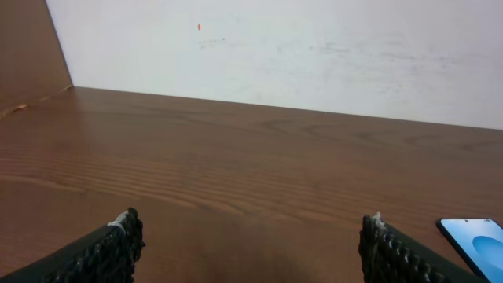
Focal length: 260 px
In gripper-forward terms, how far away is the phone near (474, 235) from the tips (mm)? 152 mm
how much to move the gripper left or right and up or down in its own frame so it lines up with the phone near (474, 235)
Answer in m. 0.264 m to the right and 0.162 m down
